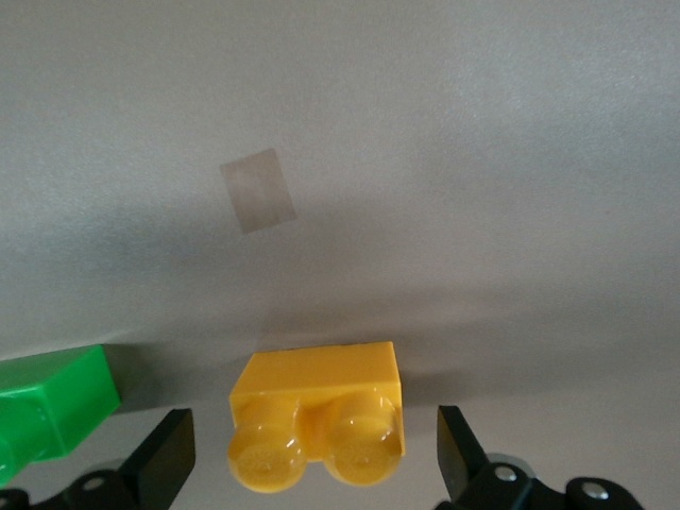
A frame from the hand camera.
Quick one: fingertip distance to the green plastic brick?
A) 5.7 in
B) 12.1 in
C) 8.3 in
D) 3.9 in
D)
